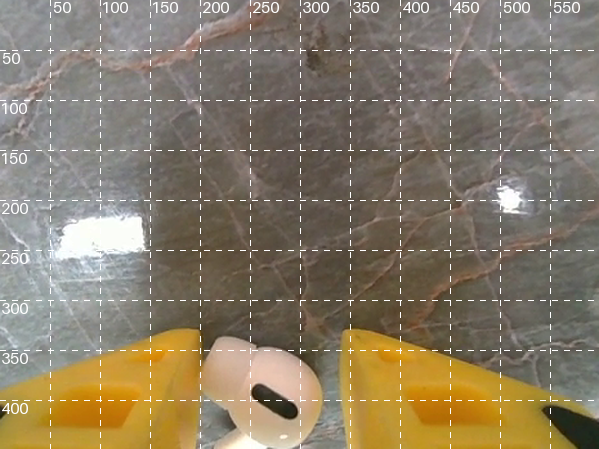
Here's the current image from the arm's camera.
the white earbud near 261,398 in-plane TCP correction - Left 0.2 centimetres; down 0.3 centimetres
